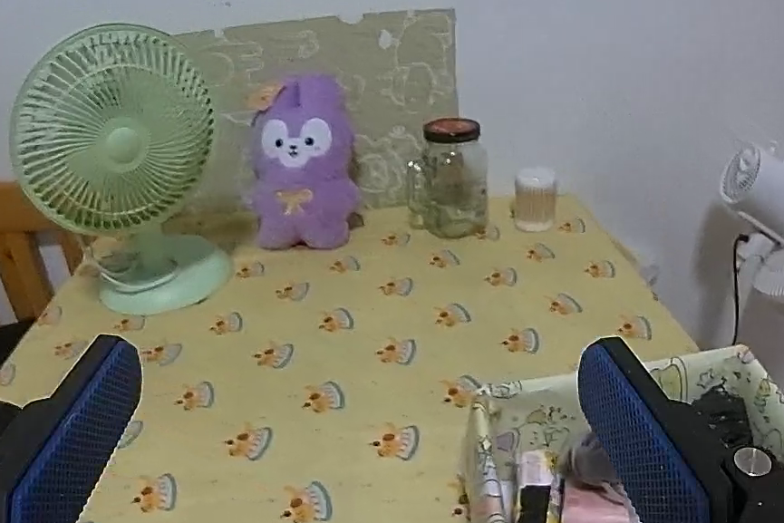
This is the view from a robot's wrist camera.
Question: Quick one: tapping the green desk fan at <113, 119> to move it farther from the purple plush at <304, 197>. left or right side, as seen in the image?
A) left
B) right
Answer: B

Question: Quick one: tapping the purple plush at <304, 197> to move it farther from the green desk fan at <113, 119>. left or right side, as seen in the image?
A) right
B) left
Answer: B

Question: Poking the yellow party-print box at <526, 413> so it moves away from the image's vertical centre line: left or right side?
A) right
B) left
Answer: B

